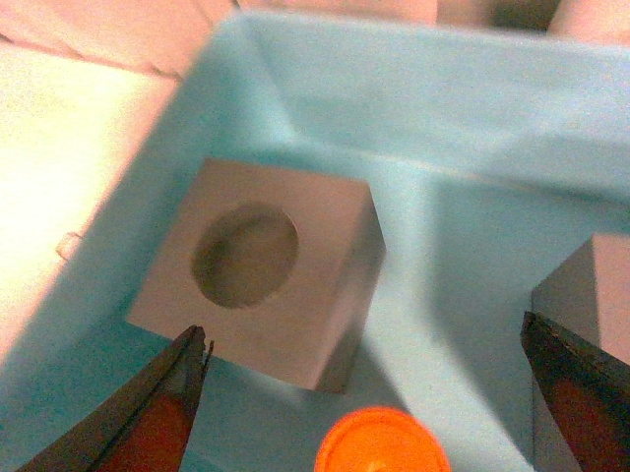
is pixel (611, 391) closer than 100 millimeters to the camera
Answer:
Yes
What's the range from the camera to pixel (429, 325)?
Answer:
The camera is separated from pixel (429, 325) by 215 millimeters.
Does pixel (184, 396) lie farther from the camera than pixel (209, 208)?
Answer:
No
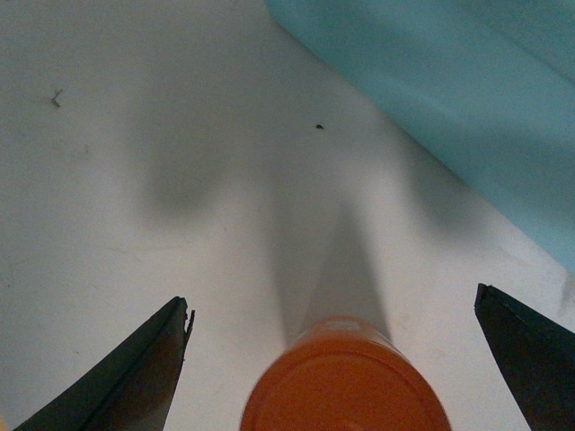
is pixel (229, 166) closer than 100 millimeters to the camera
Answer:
No
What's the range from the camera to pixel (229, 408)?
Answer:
The camera is separated from pixel (229, 408) by 149 millimeters.
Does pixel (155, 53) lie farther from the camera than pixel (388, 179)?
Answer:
Yes
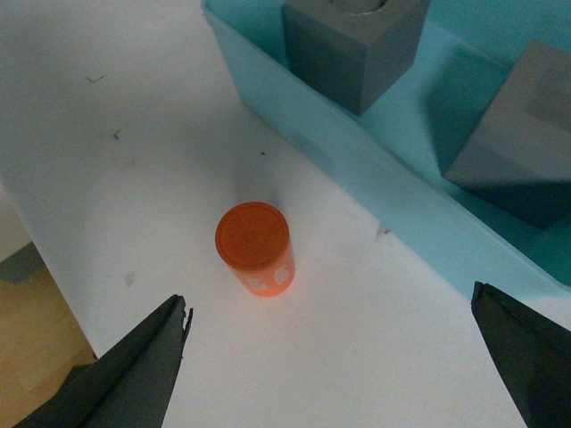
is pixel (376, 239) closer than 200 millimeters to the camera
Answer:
No
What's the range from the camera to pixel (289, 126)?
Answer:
The camera is separated from pixel (289, 126) by 297 millimeters.
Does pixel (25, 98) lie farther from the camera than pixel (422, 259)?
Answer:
Yes
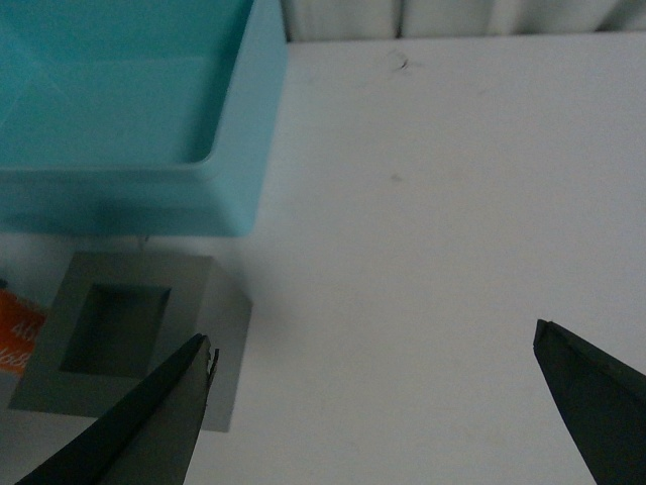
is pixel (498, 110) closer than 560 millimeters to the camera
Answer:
Yes
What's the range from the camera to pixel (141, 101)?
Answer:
The camera is separated from pixel (141, 101) by 414 millimeters.
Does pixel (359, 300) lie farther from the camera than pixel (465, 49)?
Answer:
No
